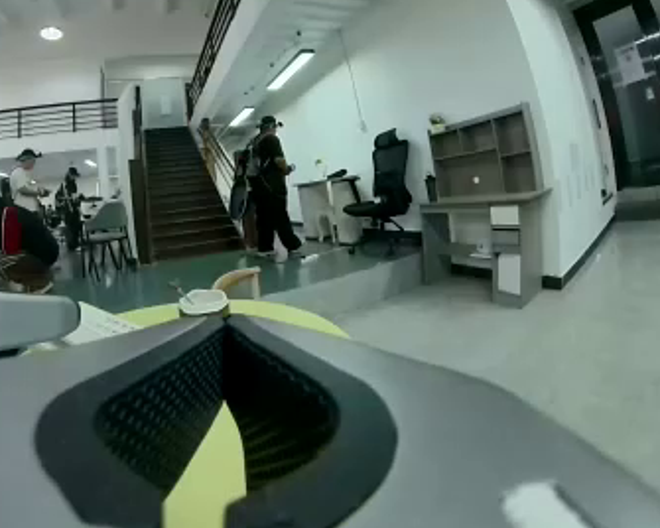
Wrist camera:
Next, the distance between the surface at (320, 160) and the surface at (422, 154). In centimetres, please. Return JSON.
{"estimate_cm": 157.1}

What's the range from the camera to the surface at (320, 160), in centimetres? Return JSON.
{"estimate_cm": 385.3}

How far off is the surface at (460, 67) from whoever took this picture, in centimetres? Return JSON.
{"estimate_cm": 209.0}

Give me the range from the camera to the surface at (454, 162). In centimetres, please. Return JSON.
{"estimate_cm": 246.9}

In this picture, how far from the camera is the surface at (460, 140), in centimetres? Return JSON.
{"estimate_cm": 233.3}

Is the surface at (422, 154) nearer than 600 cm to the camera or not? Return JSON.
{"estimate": true}

